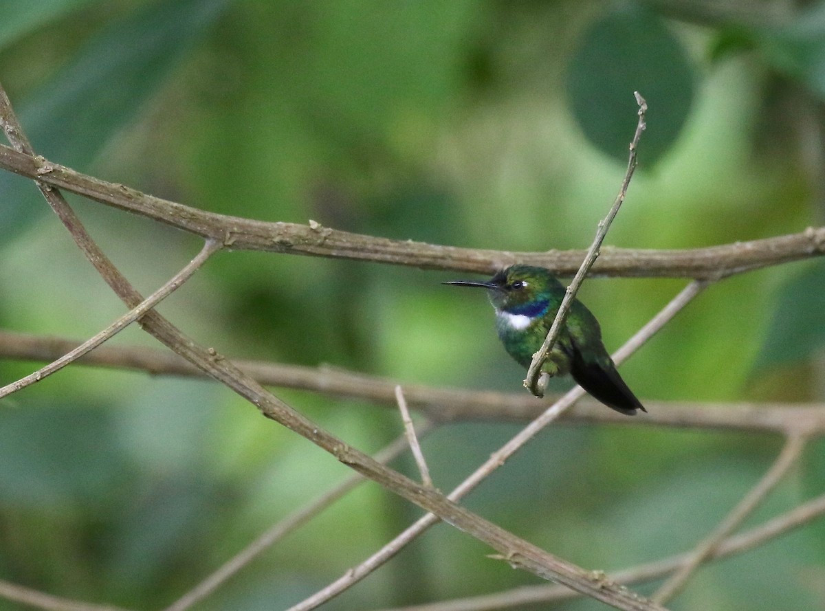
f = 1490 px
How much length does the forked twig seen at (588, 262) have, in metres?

~0.087 metres

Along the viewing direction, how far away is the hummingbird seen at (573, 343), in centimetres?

~45.6 centimetres

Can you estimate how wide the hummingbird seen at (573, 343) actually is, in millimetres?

~26 millimetres

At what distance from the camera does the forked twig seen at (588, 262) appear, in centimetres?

~40.6 centimetres

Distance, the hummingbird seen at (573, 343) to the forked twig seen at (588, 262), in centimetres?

~5.5 centimetres

